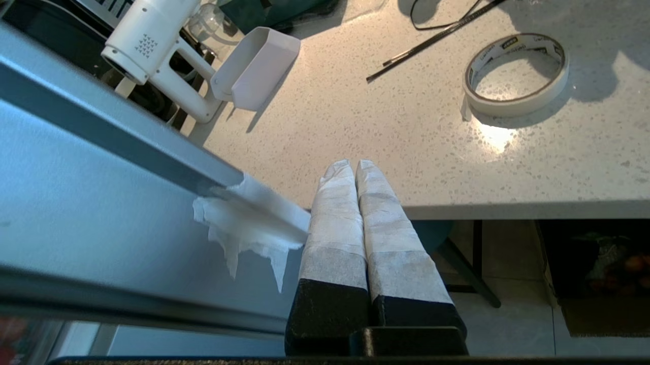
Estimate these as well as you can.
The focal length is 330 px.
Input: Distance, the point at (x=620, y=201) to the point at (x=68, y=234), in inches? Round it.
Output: Approximately 14 inches.
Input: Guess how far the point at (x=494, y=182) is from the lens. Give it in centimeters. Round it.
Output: Approximately 31 centimeters.
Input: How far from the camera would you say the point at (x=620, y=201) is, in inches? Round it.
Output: Approximately 10 inches.
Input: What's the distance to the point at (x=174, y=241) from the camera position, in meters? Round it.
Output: Approximately 0.13 meters.
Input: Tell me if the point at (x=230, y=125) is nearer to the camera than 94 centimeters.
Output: Yes.
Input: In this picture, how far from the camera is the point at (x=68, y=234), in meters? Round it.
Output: Approximately 0.10 meters.
